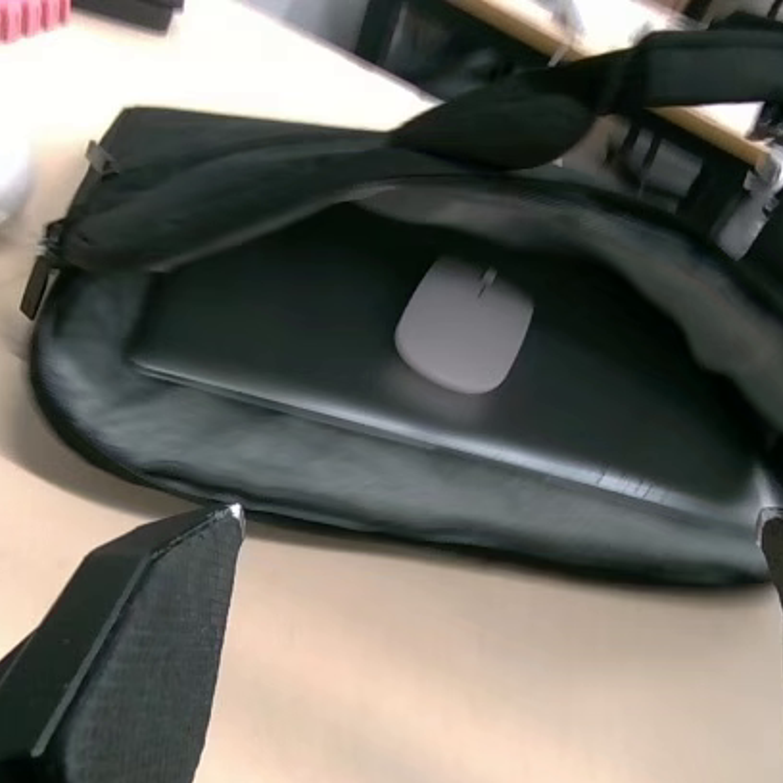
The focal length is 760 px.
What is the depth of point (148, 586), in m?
0.072
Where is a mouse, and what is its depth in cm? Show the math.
Position in the image: (465, 329)
Endpoints: (409, 299), (517, 353)
Apparent span = sqrt((517 - 409)^2 + (353 - 299)^2) = 121 px
True span ≈ 5.5 cm
Distance from the camera = focal length * true span / apparent span = 760 * 5.5 / 121 = 34.5 cm
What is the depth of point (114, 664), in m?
0.064
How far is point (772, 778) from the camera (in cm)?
25.7
